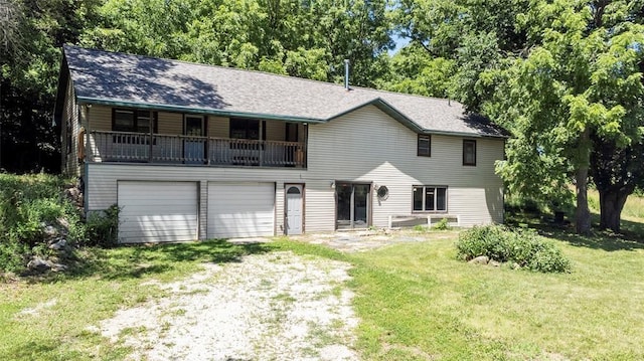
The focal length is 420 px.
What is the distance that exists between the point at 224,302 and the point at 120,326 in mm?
1850

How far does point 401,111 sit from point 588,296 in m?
13.8

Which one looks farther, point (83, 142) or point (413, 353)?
point (83, 142)

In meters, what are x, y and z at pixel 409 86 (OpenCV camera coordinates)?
(6.35, -6.82, 30.84)

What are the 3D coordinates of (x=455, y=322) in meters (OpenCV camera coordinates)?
(2.16, 2.30, 6.86)

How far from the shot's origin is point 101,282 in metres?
8.98

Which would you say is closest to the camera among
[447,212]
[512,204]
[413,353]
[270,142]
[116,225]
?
[413,353]

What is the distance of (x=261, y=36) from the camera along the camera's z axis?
97.7 ft

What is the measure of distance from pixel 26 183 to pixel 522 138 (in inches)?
754

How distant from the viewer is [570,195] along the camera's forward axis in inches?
813

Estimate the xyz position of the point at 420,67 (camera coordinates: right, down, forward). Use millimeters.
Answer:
(7479, -8591, 32250)

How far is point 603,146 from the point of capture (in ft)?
69.8

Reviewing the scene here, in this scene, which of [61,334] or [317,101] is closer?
[61,334]

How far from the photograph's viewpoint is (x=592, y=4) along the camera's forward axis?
19.3m

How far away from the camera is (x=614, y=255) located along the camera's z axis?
14.0 meters

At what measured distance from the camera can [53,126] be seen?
78.2 ft

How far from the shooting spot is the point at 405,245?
561 inches

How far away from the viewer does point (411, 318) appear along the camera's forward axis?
7055mm

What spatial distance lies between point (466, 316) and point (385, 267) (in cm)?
369

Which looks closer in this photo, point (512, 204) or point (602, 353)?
point (602, 353)

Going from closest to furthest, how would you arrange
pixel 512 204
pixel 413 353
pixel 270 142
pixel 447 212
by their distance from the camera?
pixel 413 353, pixel 270 142, pixel 447 212, pixel 512 204

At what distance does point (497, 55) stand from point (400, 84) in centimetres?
1031

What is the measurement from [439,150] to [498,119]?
4.39m
